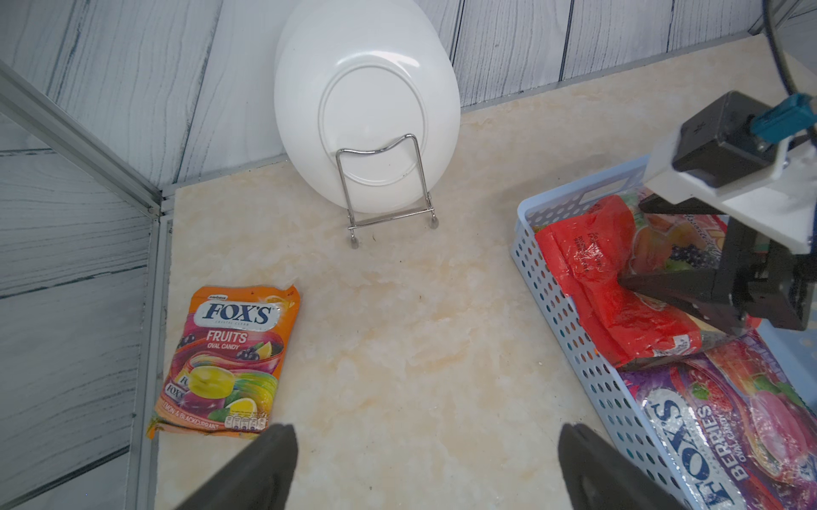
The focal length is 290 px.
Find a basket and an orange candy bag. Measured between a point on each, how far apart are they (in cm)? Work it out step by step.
Basket: at (563, 202), depth ≈ 32.9 cm
Orange candy bag: at (219, 386), depth ≈ 29.8 cm
Difference across the image ≈ 41.8 cm
Depth difference = 32.9 − 29.8 = 3.1 cm
Straight-line distance = √(difference across the image² + depth difference²) = √(41.8² + 3.1²) = 41.9 cm
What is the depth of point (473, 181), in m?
0.425
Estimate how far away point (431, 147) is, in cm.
32.2
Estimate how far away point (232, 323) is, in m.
0.326
